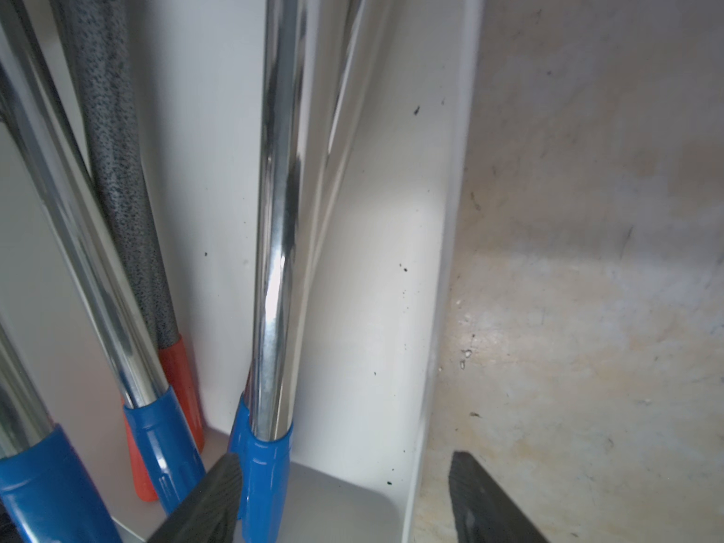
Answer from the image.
- To get the speckled rough-coated shaft at (90, 13) straight ahead of the gripper, up or down in its camera view?
= up
- What lateral offset separates the speckled rough-coated shaft at (90, 13) from the gripper's fingertips? (in inches) Digits only. Use signs: + is right.
= -4.3
- Camera-to-speckled rough-coated shaft at (90, 13) range? (in inches) Digits only.
= 5.1
